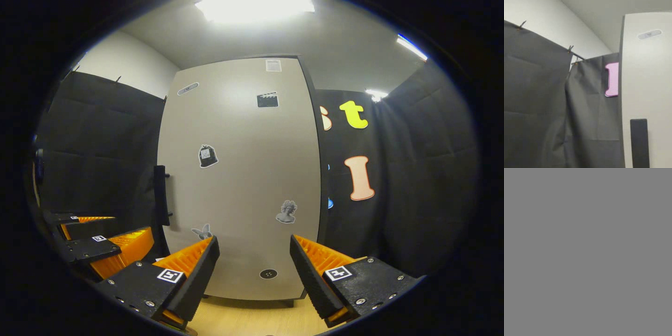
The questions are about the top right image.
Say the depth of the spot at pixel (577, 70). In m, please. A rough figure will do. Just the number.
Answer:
1.4
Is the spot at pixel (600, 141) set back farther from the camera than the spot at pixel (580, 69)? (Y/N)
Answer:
N.
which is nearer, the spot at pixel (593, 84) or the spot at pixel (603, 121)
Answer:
spot at pixel (603, 121)
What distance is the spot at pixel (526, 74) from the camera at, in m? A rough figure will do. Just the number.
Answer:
1.1
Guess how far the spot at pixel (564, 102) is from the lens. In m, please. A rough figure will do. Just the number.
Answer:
1.3
